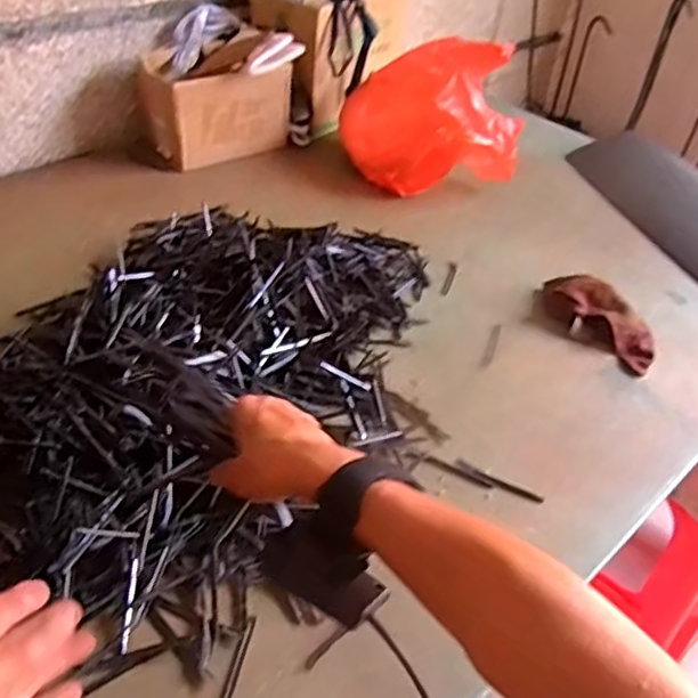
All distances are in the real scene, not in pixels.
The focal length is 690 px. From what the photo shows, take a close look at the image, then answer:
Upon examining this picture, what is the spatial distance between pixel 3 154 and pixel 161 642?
899 mm

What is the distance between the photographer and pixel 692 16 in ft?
4.81

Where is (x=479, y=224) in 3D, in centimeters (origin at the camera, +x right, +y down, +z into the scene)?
(20.9, -20.0, 109.9)

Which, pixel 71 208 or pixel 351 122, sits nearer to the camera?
pixel 71 208

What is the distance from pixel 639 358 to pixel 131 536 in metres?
0.63

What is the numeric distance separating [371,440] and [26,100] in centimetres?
82.4

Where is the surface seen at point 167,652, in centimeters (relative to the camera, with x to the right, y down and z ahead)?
(-14.6, 24.4, 55.2)

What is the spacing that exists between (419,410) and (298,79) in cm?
71.9

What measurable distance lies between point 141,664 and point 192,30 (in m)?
1.04

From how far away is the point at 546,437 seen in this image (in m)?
0.76

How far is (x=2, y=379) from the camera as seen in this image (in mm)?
691

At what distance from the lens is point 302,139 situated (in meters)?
1.28

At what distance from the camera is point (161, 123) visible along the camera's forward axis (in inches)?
45.43

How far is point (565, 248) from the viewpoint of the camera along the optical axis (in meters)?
1.06

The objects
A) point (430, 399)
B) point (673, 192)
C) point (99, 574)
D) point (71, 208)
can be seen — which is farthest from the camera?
point (673, 192)

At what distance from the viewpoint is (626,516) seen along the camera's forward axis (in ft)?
2.22

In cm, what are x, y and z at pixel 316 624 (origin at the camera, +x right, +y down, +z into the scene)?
(-2.7, 23.1, 57.6)

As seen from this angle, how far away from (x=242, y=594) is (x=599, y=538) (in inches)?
13.24

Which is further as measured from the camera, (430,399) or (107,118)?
(107,118)

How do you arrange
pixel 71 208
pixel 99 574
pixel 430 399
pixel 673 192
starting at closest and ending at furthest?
pixel 99 574, pixel 430 399, pixel 71 208, pixel 673 192

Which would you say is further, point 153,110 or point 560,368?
point 153,110

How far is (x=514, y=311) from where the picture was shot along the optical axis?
93.0cm

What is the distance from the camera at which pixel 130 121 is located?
123.3 cm
